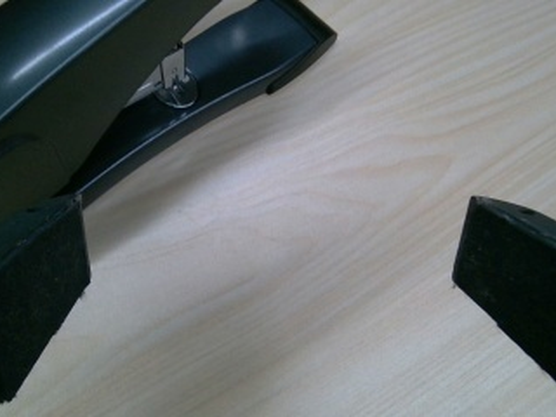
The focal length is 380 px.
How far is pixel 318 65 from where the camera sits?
22.4 centimetres

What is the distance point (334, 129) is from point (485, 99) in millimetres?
100

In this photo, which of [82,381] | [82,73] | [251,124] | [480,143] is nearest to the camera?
[82,73]

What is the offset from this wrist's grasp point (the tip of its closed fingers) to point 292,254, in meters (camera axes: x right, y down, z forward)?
(0.006, 0.015, 0.065)

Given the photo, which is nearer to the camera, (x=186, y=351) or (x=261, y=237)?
(x=186, y=351)

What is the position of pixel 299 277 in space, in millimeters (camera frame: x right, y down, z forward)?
(10, 32, 175)

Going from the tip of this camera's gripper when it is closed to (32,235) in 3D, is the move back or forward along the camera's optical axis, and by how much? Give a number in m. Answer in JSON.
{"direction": "back", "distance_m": 0.046}

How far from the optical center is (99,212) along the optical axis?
168 millimetres

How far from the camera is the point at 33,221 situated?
7.1 cm

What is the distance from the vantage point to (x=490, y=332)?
0.594ft

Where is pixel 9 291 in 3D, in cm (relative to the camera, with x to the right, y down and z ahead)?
(-4.6, 1.4, 6.0)

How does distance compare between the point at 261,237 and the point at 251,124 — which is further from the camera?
the point at 251,124

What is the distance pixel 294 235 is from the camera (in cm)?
18.2

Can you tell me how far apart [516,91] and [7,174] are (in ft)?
0.899

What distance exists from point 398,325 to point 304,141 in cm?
10.1

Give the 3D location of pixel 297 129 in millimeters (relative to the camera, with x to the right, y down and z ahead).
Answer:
(10, -43, 205)

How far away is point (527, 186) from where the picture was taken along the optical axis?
0.711ft

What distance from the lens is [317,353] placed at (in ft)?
0.535

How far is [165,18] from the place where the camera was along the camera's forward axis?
124 mm

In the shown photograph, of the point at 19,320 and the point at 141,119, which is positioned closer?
the point at 19,320

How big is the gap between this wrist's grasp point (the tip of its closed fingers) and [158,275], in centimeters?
7.7

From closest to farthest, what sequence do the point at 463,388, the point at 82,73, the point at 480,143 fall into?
the point at 82,73, the point at 463,388, the point at 480,143

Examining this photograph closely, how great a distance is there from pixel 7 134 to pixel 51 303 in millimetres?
65

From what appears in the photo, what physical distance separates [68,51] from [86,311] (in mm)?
104

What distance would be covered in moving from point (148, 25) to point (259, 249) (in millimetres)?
103

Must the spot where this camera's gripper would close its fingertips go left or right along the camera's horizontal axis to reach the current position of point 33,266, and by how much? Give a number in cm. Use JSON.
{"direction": "left", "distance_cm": 4.6}

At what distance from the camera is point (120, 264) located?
16.2 cm
